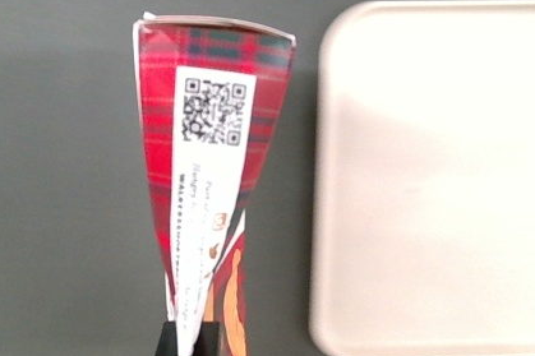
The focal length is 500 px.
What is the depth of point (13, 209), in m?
0.347
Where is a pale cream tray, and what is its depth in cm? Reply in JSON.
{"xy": [471, 197], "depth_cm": 34.7}
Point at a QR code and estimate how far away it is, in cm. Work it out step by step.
Position in the image: (213, 103)
Opposite edges: (211, 142), (216, 82)
Size in the image = √((216 − 211)² + (142 − 82)²) = 60 px
Physical size ≈ 1.4 cm
Depth = focal length × physical size ÷ size in the image = 500 × 1.4 ÷ 60 = 11.7 cm
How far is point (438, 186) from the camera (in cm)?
34.4
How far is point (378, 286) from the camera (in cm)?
36.7
